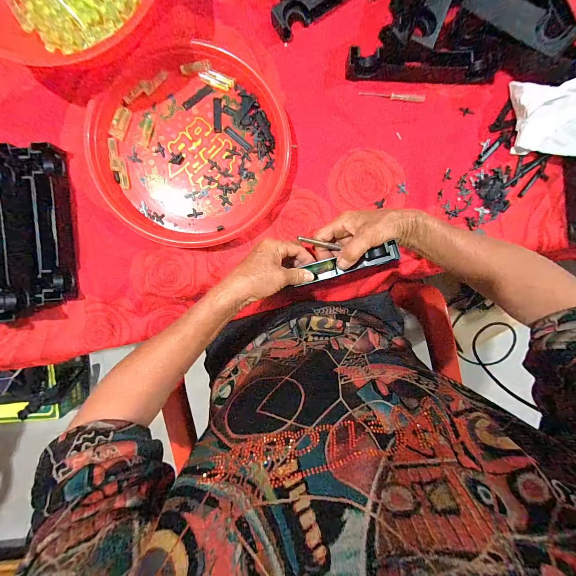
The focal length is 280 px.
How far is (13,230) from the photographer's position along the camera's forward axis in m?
0.35

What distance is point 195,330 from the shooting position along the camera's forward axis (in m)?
0.30

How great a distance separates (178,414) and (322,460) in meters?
0.31

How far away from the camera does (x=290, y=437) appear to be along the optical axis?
221 mm

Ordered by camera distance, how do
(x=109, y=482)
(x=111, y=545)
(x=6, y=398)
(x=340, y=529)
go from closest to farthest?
(x=340, y=529)
(x=111, y=545)
(x=109, y=482)
(x=6, y=398)

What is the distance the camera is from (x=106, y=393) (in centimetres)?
27.9

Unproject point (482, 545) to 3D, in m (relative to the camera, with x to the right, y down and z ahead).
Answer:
(0.102, 0.135, 0.150)

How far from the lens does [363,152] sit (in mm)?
388

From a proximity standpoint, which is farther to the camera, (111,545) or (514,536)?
(111,545)

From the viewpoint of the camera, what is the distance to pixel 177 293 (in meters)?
0.41

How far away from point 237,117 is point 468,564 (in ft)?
1.53

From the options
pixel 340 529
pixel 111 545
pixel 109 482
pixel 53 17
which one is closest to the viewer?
pixel 340 529

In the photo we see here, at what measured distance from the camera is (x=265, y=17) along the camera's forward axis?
369 mm

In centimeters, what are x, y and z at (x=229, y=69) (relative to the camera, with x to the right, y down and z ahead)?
(-7.7, -29.1, 36.6)

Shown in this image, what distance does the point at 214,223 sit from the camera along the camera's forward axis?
1.279 feet

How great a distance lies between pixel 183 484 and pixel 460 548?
174mm

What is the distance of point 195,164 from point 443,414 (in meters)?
0.40

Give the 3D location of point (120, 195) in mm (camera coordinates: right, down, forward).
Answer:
(-220, -122, 372)

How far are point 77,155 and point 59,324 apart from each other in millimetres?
230

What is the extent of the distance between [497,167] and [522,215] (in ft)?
0.26

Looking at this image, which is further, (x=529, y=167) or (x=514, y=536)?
(x=529, y=167)

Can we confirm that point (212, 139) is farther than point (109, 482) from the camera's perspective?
Yes

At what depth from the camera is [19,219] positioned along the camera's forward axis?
0.35m
